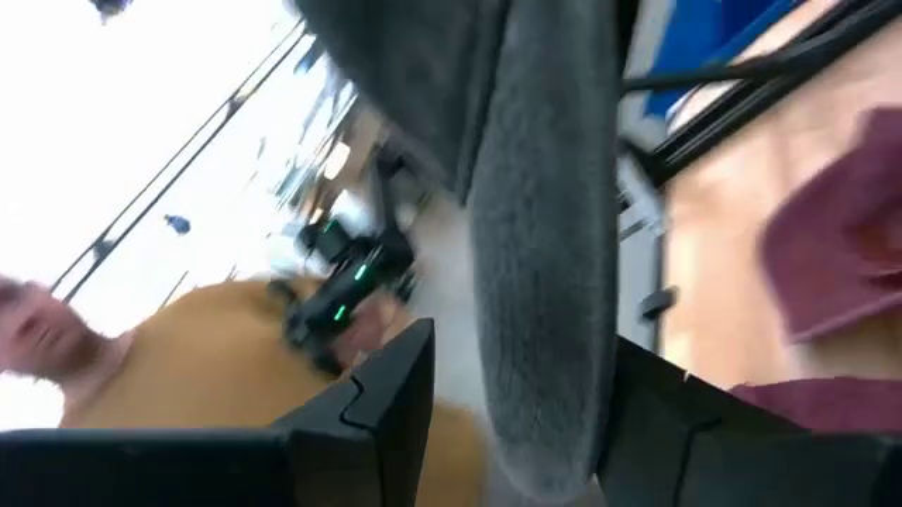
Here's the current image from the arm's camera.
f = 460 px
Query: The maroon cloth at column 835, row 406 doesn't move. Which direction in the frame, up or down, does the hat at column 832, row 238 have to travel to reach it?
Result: down
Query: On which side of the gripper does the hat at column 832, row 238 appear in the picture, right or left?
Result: right
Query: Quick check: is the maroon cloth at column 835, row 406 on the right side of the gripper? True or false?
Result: True.
